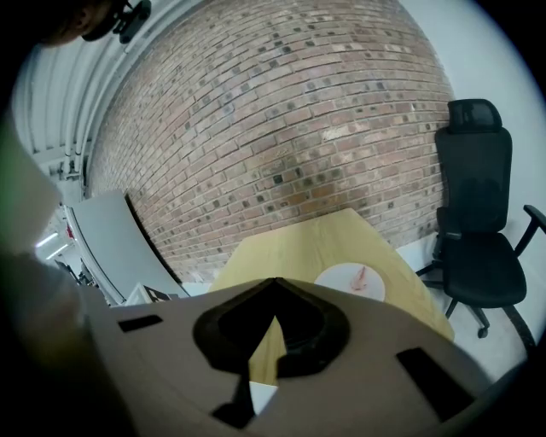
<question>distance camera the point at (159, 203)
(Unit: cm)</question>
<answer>Approx. 78.1 cm.</answer>
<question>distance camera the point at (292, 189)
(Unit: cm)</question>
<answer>Approx. 60.8 cm.</answer>
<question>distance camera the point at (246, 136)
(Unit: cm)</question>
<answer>Approx. 53.9 cm.</answer>
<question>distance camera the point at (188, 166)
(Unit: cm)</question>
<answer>Approx. 63.9 cm.</answer>
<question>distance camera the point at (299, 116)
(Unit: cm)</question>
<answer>Approx. 47.3 cm.</answer>
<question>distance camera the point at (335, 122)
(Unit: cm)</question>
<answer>Approx. 45.7 cm.</answer>
